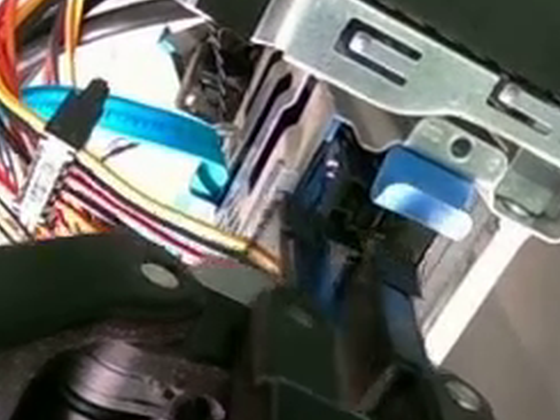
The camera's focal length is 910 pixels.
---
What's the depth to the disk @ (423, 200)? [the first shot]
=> Approximately 5.8 inches
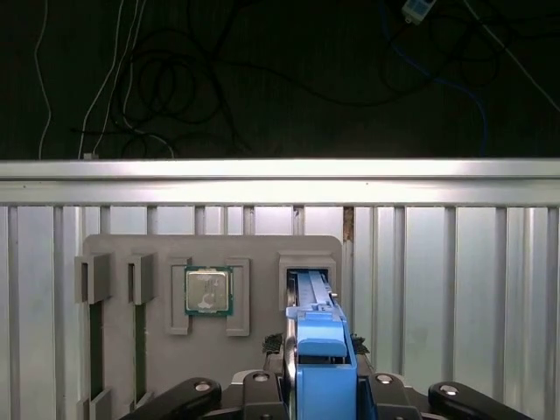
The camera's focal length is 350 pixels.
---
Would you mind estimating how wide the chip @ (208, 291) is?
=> Approximately 1.5 inches
